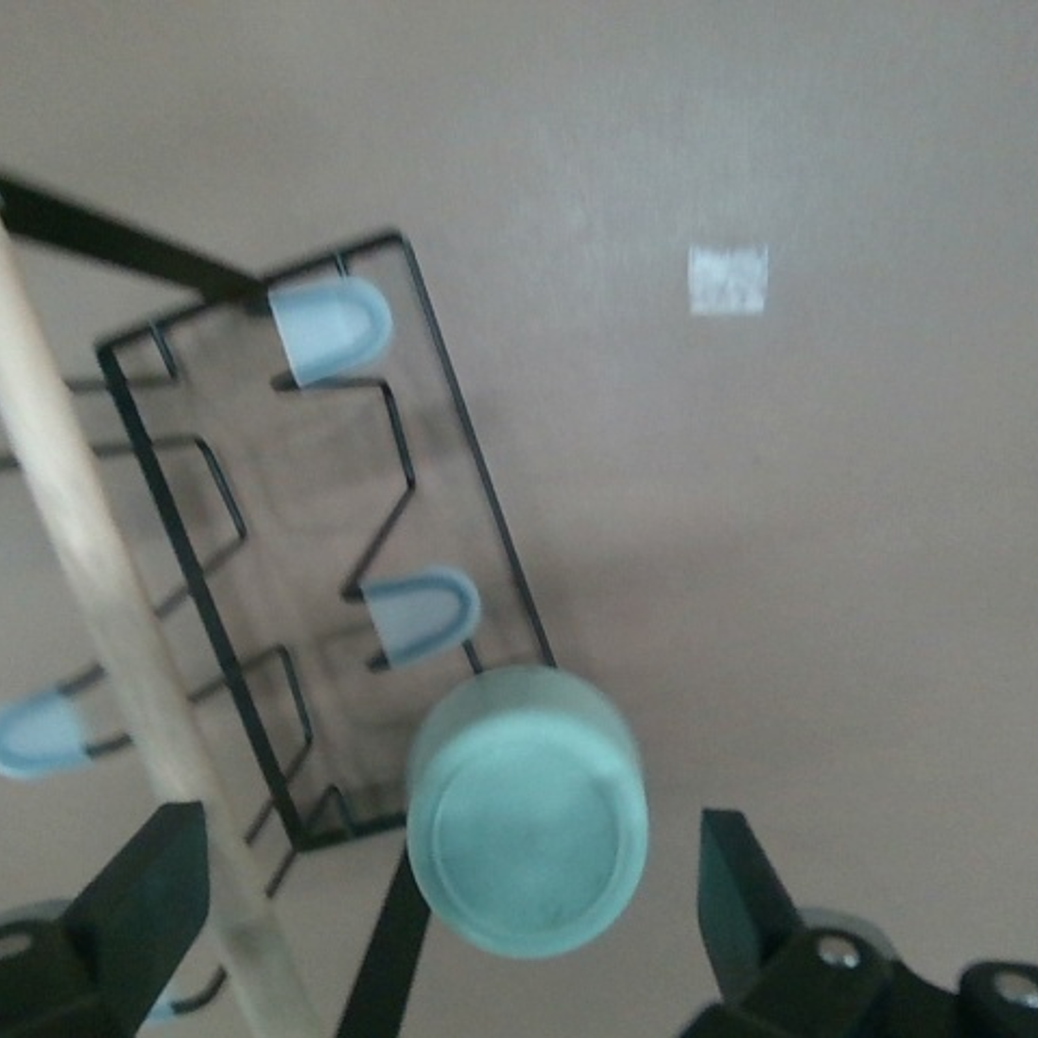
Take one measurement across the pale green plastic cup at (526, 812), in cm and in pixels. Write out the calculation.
Actual size ≈ 5.8 cm
Edges: (407, 812), (647, 812)
Apparent size = 647 − 407 = 240 px
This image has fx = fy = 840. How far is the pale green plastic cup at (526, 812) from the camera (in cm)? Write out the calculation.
Depth = focal length × actual size ÷ apparent size = 840 × 5.8 ÷ 240 = 20.3 cm
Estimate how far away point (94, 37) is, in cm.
32.3
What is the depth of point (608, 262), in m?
0.324
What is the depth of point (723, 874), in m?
0.129
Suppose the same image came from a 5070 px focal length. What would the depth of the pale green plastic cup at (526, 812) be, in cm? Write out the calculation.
Depth = focal length × actual size ÷ apparent size = 5070 × 5.8 ÷ 240 = 122.5 cm
